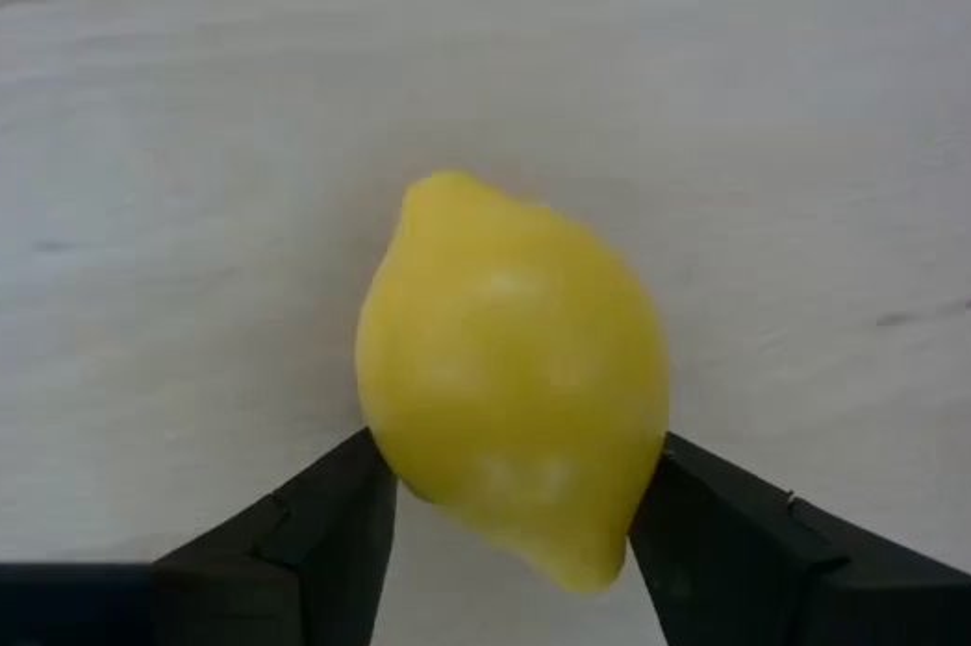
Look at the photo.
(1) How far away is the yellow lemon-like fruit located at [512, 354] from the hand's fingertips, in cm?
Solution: About 3.1 cm
